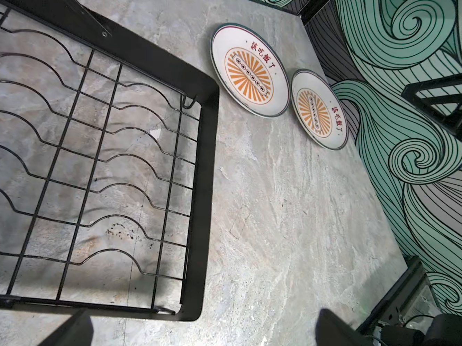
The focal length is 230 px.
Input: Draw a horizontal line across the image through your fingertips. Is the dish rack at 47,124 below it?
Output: no
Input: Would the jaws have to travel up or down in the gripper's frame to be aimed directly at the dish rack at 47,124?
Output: up
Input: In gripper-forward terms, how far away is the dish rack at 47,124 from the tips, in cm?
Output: approximately 19.8 cm
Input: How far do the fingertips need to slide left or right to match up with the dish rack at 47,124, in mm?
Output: left: 168 mm
